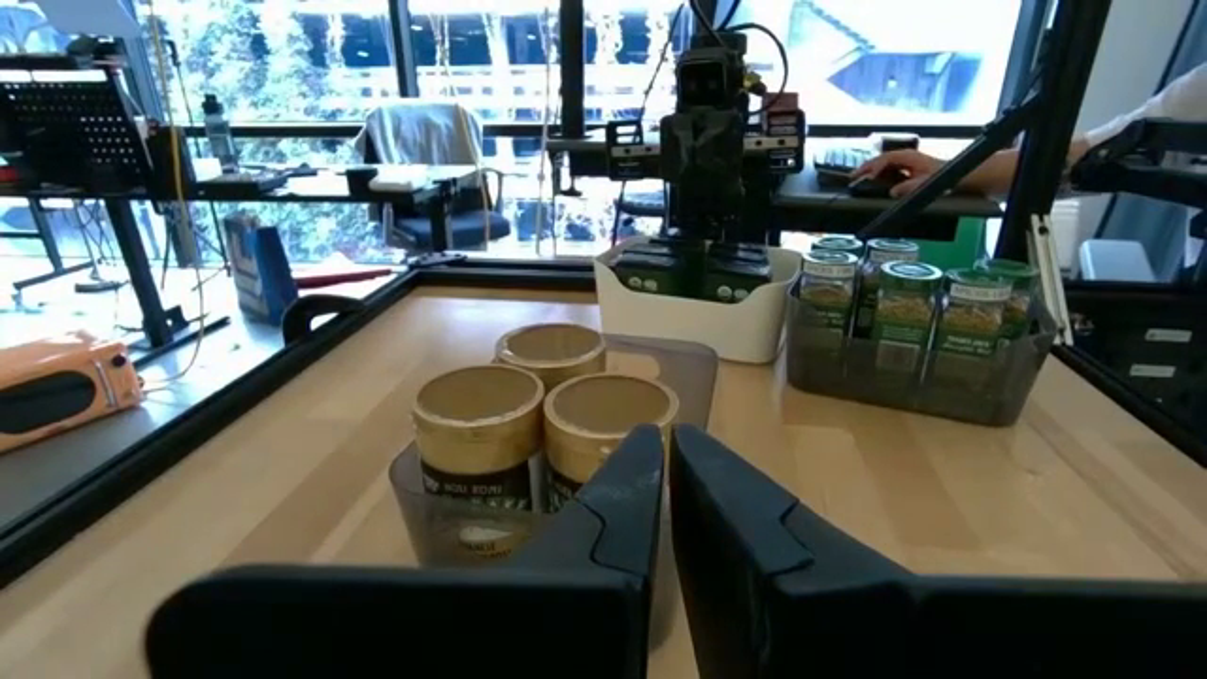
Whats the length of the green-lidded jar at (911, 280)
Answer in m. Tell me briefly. 0.08 metres or so.
